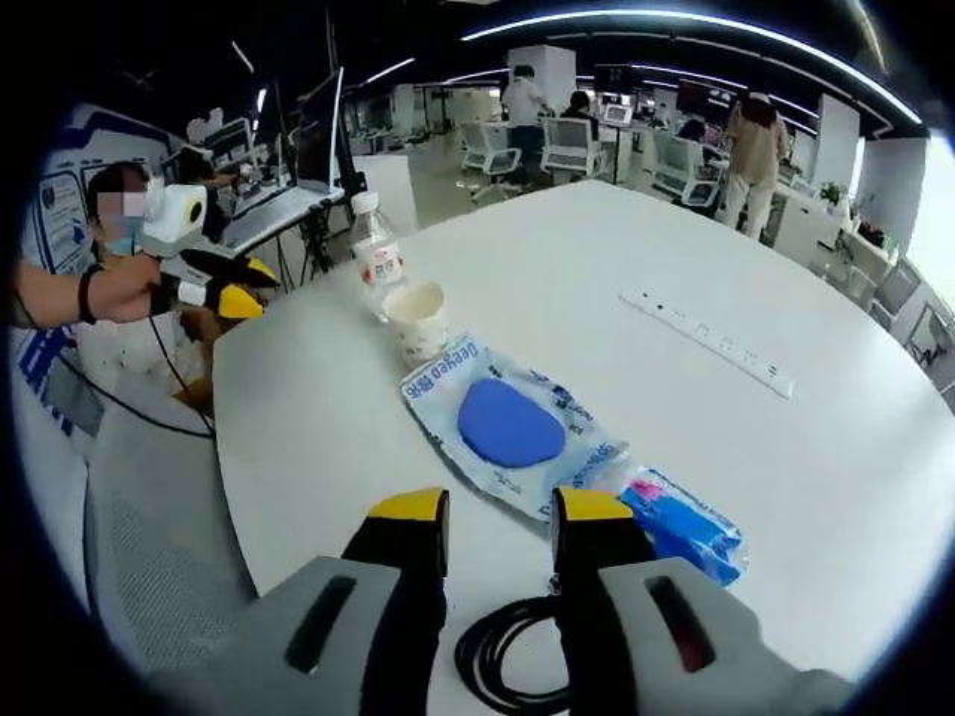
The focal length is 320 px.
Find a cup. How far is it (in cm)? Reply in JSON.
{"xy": [429, 334], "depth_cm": 30.6}
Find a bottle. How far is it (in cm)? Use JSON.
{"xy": [373, 231], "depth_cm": 33.1}
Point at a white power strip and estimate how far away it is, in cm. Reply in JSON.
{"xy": [654, 306], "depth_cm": 40.9}
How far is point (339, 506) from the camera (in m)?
0.233
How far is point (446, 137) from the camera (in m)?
4.259
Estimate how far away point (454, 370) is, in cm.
32.6
